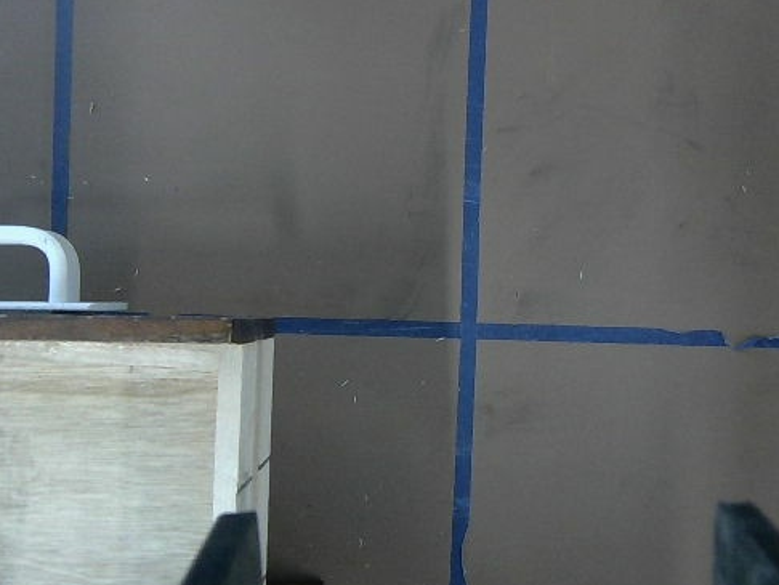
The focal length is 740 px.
How far are the pincers' tips from the white plastic bar handle (centimeters)? Return JSON. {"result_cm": 21.6}
